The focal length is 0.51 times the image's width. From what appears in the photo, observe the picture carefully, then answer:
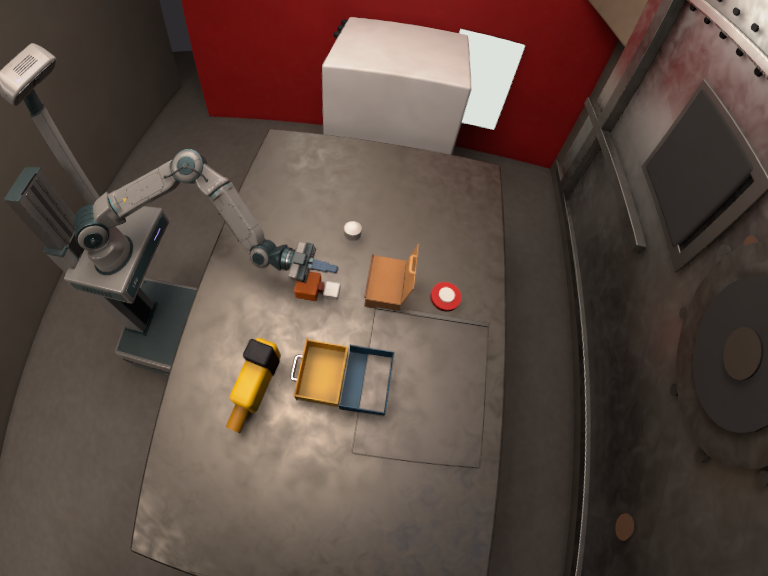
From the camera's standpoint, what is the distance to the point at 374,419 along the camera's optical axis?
41.49 inches

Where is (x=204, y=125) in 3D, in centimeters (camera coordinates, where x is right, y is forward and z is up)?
(-141.7, 266.8, 128.3)

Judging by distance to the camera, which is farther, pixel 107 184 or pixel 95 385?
pixel 107 184

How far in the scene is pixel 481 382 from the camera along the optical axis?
1131 mm

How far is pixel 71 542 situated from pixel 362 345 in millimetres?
1980

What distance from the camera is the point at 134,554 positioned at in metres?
1.326

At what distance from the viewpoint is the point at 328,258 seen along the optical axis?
1.292m

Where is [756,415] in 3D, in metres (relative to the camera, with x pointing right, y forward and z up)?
(0.665, 0.441, -0.228)

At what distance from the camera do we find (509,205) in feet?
8.290

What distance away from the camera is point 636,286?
97.4 centimetres

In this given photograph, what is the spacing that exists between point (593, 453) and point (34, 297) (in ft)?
9.643

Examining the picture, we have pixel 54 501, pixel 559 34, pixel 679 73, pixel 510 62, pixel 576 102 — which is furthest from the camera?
pixel 576 102

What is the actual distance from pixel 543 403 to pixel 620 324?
3.361 feet

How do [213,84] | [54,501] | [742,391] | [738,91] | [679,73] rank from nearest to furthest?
[742,391]
[738,91]
[679,73]
[54,501]
[213,84]

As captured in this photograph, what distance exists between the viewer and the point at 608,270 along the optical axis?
1.144 metres

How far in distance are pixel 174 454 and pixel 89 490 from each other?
1.200m

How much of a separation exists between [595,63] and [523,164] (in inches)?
39.26

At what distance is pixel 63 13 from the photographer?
1.311 metres

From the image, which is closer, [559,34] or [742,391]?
[742,391]

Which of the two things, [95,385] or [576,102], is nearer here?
[95,385]

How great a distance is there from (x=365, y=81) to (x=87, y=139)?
1932 millimetres

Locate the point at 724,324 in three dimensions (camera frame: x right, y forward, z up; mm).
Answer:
(689, 573, -74)

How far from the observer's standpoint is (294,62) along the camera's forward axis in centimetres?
225.7
